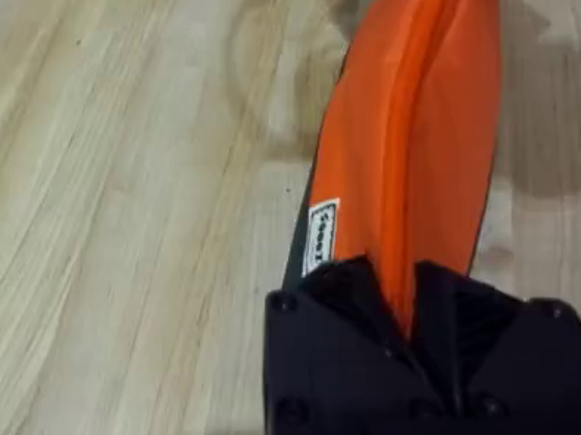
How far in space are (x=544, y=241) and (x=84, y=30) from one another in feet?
1.08

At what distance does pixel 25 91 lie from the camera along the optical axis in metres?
0.36

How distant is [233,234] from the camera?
29.2 cm

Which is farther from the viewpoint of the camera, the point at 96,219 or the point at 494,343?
the point at 96,219

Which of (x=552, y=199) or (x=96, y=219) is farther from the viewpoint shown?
(x=96, y=219)

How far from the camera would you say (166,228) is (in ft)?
0.98

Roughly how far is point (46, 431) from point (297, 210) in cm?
16.9

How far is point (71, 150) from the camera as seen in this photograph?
33.1 centimetres

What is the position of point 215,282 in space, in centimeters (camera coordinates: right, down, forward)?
(-4.0, 3.5, 28.0)

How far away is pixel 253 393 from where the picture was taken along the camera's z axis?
0.25m

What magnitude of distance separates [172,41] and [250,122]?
0.09 m

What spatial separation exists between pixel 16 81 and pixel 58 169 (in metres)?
0.09

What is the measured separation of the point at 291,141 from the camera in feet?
1.04

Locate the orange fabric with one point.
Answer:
(414, 135)

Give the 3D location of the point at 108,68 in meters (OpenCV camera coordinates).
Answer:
(-0.125, -0.102, 0.360)

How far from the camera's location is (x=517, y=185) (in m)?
0.29

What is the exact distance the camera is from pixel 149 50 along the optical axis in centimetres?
36.4

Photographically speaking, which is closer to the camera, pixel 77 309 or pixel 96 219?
pixel 77 309
